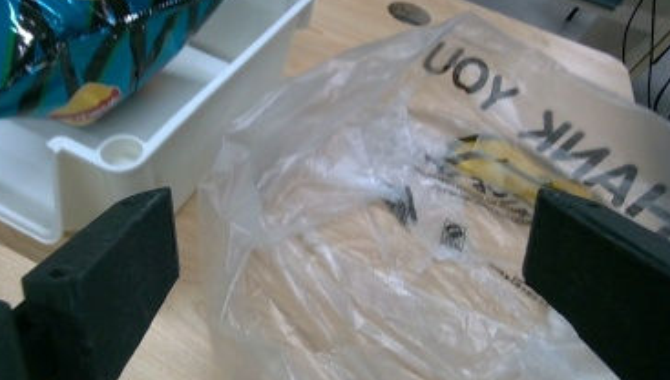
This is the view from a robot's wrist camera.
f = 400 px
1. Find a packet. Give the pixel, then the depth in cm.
(x=66, y=33), 17cm
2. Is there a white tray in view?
yes
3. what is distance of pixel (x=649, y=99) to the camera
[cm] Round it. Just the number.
147
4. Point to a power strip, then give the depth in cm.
not found
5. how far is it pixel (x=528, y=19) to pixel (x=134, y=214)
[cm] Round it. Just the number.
211
